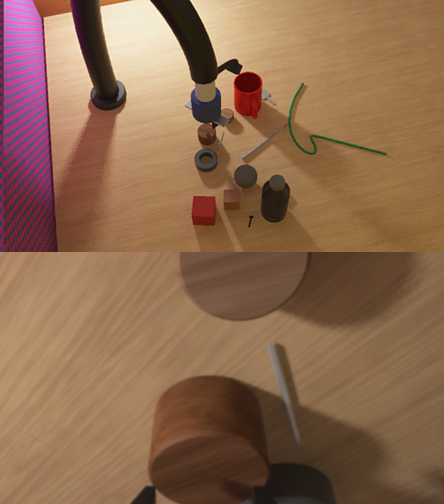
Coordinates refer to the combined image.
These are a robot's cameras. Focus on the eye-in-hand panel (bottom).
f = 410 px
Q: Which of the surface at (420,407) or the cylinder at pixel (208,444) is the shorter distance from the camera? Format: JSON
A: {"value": "cylinder at pixel (208,444)"}
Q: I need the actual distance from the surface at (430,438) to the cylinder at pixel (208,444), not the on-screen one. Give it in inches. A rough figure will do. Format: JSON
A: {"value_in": 4}
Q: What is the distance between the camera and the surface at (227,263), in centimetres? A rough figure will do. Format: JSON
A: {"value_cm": 11}
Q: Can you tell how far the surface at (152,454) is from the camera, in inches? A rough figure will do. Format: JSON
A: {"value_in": 5}
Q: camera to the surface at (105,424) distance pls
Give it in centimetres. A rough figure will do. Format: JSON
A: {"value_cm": 17}
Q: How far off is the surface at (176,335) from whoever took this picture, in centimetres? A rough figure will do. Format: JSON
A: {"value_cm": 14}
